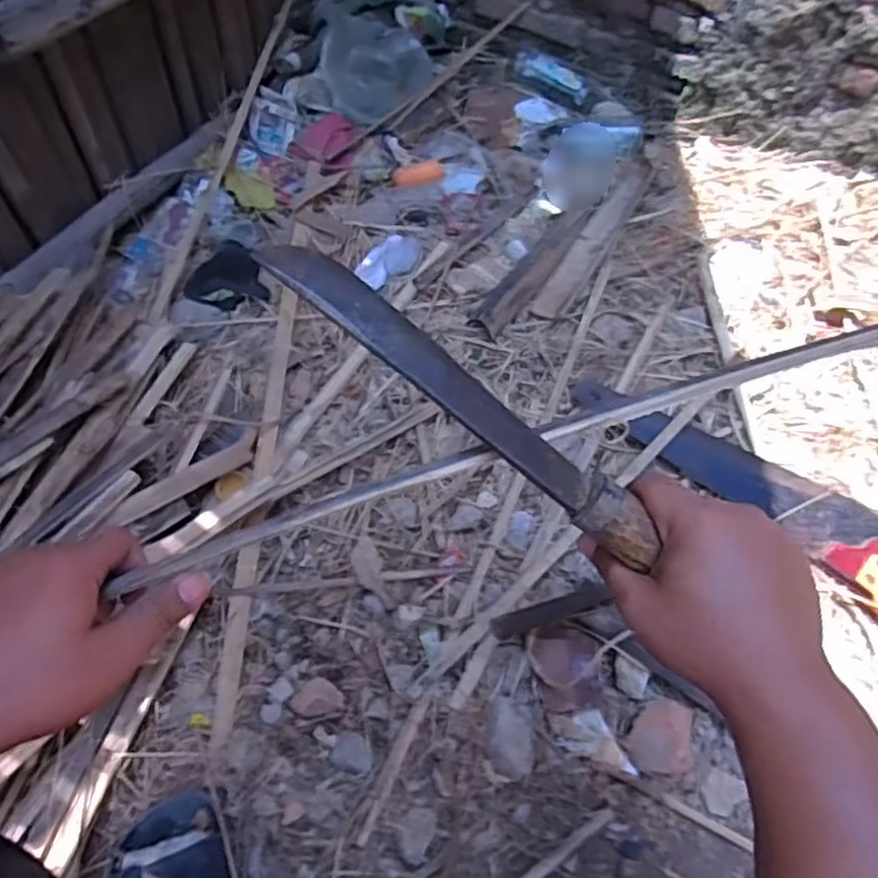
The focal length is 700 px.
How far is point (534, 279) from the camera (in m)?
1.014
